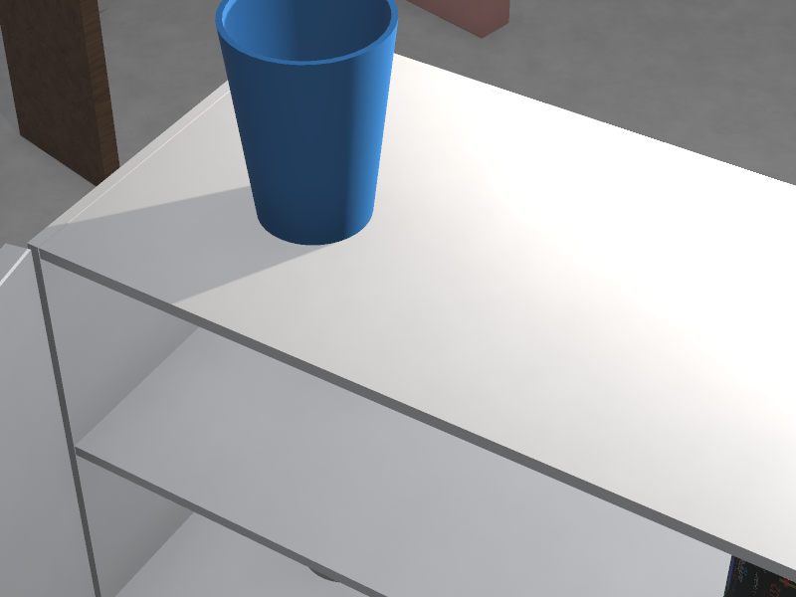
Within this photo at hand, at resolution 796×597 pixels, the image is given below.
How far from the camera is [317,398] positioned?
0.896 m

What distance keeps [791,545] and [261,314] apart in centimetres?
25.1

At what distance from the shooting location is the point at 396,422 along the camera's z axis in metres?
0.882

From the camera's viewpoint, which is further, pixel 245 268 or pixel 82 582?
pixel 82 582

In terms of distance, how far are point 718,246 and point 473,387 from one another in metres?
0.152

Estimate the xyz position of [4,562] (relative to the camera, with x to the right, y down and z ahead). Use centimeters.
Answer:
(-19.5, 13.1, 83.0)

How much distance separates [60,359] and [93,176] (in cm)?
194.7

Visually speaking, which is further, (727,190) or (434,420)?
(727,190)

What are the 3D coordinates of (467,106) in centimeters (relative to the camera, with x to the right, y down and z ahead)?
(3.6, -9.9, 87.0)

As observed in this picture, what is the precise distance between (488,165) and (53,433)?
25.8 cm

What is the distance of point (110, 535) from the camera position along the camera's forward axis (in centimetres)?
93.4

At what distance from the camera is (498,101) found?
873mm

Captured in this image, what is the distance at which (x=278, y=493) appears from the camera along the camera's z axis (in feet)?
2.770

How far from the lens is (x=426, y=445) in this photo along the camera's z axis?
2.853ft

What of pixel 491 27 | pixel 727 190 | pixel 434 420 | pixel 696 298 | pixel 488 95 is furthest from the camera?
pixel 491 27

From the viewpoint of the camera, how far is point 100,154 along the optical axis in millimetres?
2679

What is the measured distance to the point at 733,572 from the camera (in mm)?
741

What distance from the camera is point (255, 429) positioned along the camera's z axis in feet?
2.882

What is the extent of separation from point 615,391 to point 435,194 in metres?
0.156

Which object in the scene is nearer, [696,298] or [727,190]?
[696,298]

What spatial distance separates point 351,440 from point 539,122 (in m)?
0.191

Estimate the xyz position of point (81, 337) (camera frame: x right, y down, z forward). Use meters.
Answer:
(-0.159, 0.020, 0.840)

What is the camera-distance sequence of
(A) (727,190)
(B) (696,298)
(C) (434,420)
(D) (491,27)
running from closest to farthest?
(C) (434,420), (B) (696,298), (A) (727,190), (D) (491,27)
